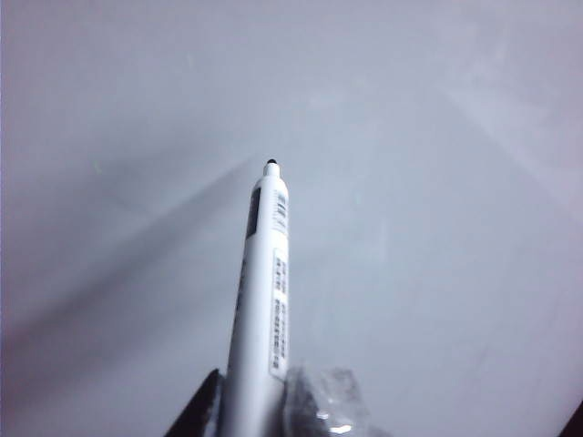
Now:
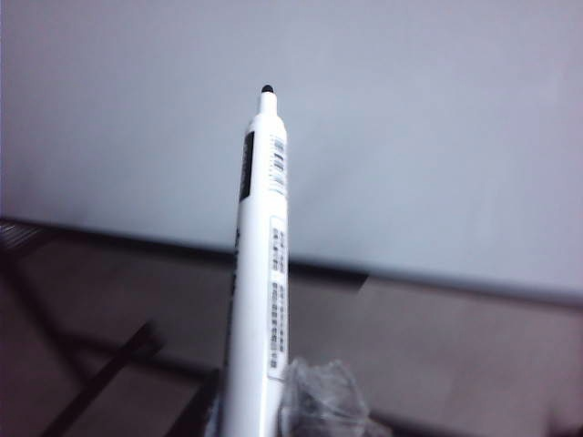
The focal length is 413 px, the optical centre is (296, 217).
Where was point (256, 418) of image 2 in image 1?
moved
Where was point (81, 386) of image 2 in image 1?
out of view
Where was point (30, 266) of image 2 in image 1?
out of view
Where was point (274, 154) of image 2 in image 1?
moved
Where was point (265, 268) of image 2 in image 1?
moved
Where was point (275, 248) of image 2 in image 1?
moved
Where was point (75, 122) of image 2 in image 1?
out of view
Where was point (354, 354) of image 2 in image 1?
out of view
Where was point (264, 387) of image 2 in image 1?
moved
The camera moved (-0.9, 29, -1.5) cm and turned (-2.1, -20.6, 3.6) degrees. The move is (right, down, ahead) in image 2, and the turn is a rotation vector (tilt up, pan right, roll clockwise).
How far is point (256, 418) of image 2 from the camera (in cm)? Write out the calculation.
Match in image 1: it moved, so can't triangulate
Depth by eye ≈ 7.9 cm
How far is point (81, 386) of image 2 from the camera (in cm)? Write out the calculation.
Match in image 1: out of view, so can't triangulate
Depth by eye ≈ 125.9 cm
